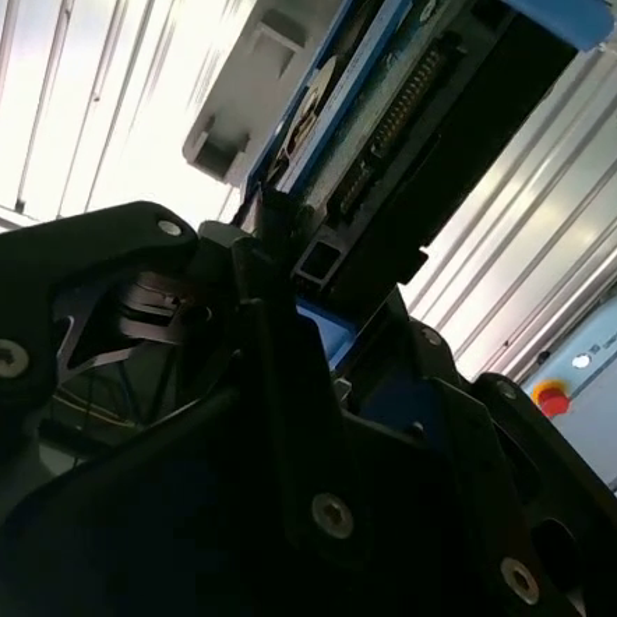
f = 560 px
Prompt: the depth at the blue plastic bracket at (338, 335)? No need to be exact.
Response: Roughly 12 cm.

